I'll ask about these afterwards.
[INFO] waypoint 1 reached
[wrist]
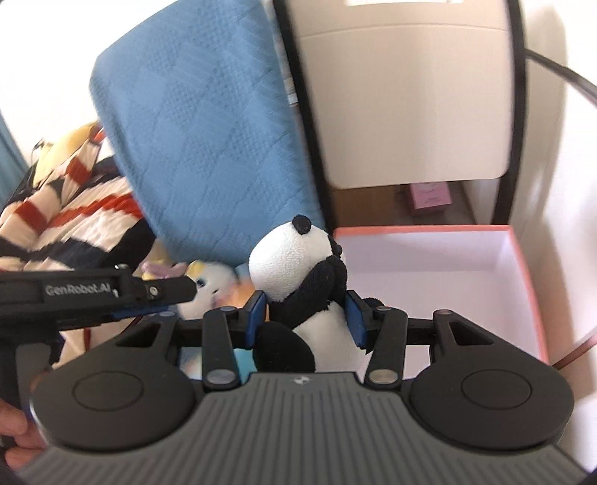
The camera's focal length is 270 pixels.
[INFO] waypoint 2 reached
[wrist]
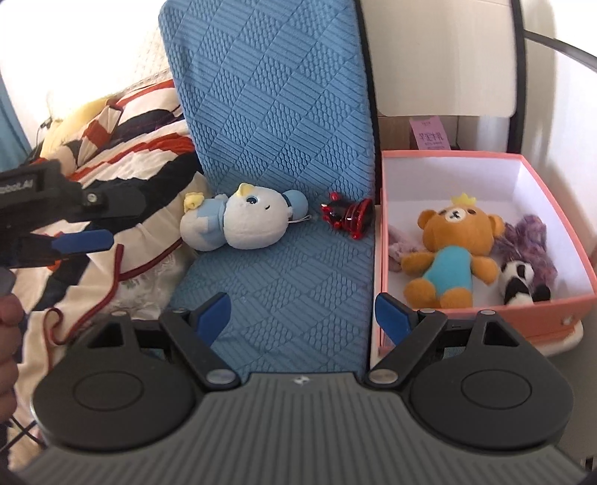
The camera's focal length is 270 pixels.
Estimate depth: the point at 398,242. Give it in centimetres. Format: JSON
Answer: {"result_cm": 42.2}
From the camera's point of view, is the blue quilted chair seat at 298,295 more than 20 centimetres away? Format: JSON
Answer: {"result": true}
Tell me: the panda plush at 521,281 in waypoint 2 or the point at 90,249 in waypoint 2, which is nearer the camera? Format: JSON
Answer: {"result": "point at 90,249 in waypoint 2"}
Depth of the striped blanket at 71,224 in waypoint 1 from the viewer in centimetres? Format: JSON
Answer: {"result_cm": 62.7}
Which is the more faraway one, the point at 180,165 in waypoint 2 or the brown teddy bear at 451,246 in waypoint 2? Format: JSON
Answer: {"result": "point at 180,165 in waypoint 2"}
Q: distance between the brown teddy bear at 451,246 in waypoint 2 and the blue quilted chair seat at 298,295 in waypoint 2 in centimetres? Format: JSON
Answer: {"result_cm": 25.1}
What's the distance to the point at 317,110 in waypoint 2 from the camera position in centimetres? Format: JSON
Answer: {"result_cm": 43.6}
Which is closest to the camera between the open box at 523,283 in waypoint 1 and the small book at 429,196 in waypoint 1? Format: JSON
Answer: {"result": "open box"}
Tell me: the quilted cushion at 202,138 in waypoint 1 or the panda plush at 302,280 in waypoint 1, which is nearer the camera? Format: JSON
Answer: {"result": "panda plush"}
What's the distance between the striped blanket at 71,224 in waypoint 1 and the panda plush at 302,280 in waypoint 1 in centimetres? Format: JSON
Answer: {"result_cm": 87.6}
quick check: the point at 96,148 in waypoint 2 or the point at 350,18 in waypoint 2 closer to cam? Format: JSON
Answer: {"result": "point at 350,18 in waypoint 2"}
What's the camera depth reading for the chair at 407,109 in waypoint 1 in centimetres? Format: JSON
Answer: {"result_cm": 33.1}
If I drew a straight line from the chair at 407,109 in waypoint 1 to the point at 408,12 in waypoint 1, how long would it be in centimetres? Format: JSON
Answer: {"result_cm": 14.0}
